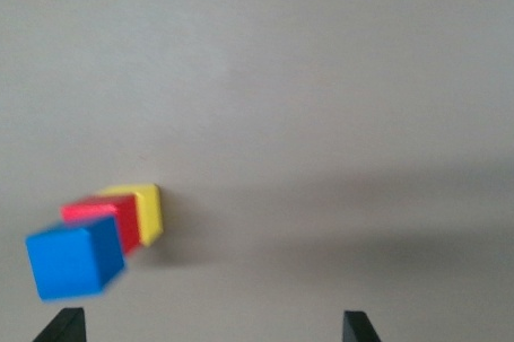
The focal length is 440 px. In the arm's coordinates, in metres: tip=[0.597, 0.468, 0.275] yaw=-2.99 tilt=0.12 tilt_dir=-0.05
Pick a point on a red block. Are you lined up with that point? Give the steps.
Red block: pixel (121, 207)
Where the gripper would land: (268, 196)
Offset right in the image ~ -0.114 m
Offset up in the image ~ 0.006 m (measured in the arm's xy plane; from this camera angle, the point appears below the landing spot)
Image right, in the arm's axes = (cos(yaw), sin(yaw)) = (cos(-2.99), sin(-2.99)) = (-0.989, -0.151)
Image up, in the arm's axes = (-sin(yaw), cos(yaw)) = (0.151, -0.989)
Move = offset right * image right + offset up * image up = -0.114 * (-0.989, -0.151) + 0.006 * (0.151, -0.989) = (0.114, 0.011) m
New position = tip + move = (0.597, 0.468) + (0.114, 0.011) = (0.711, 0.479) m
Distance to move = sqrt(0.114**2 + 0.011**2) = 0.115 m
Lined up (within 0.02 m)? 0.115 >= 0.02, so no
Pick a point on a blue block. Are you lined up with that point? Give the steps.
Blue block: pixel (76, 257)
Where the gripper would land: (268, 196)
Offset right in the image ~ -0.123 m
Offset up in the image ~ -0.018 m
Image right, in the arm's axes = (cos(yaw), sin(yaw)) = (cos(-2.99), sin(-2.99)) = (-0.989, -0.151)
Image up, in the arm's axes = (-sin(yaw), cos(yaw)) = (0.151, -0.989)
Move = offset right * image right + offset up * image up = -0.123 * (-0.989, -0.151) + (-0.018) * (0.151, -0.989) = (0.119, 0.036) m
New position = tip + move = (0.597, 0.468) + (0.119, 0.036) = (0.716, 0.504) m
Distance to move = sqrt(0.119**2 + 0.036**2) = 0.124 m
Lined up (within 0.02 m)? 0.124 >= 0.02, so no
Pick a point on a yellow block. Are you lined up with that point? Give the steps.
Yellow block: pixel (146, 194)
Where the gripper would land: (268, 196)
Offset right in the image ~ -0.114 m
Offset up in the image ~ 0.007 m
Image right, in the arm's axes = (cos(yaw), sin(yaw)) = (cos(-2.99), sin(-2.99)) = (-0.989, -0.151)
Image up, in the arm's axes = (-sin(yaw), cos(yaw)) = (0.151, -0.989)
Move = offset right * image right + offset up * image up = -0.114 * (-0.989, -0.151) + 0.007 * (0.151, -0.989) = (0.114, 0.010) m
New position = tip + move = (0.597, 0.468) + (0.114, 0.010) = (0.711, 0.478) m
Distance to move = sqrt(0.114**2 + 0.010**2) = 0.114 m
Lined up (within 0.02 m)? 0.114 >= 0.02, so no
